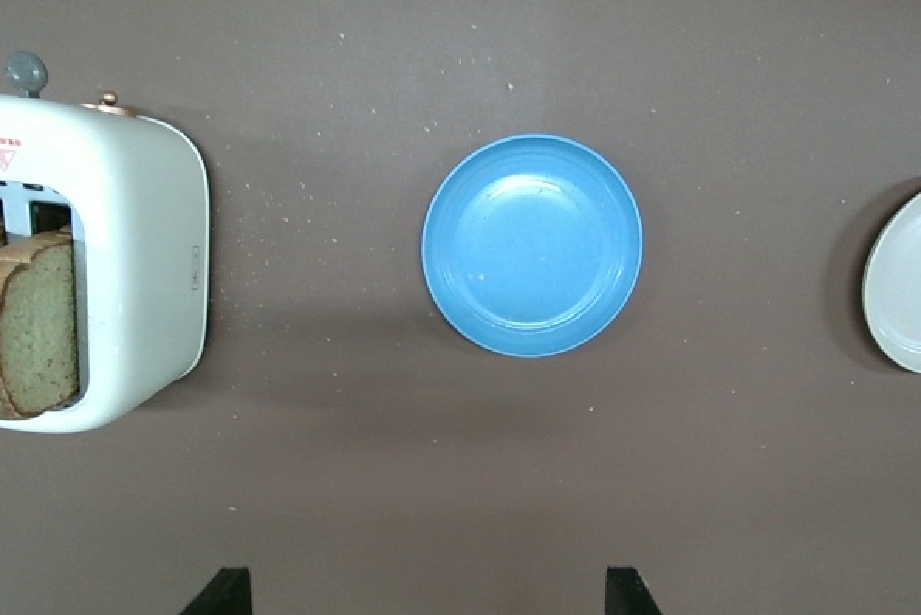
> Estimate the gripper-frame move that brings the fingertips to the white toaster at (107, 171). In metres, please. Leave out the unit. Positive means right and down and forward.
(-0.220, -0.158, 0.229)
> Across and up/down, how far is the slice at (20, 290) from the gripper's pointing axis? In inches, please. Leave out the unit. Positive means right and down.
(-9.7, -3.2)
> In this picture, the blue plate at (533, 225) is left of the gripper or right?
right
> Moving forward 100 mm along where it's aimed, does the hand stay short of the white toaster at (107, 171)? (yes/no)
Yes
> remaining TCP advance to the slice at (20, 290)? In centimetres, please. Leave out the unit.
18.4
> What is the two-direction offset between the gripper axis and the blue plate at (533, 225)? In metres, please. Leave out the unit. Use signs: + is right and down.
(0.069, -0.144)
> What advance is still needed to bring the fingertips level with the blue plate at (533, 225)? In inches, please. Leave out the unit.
15.7
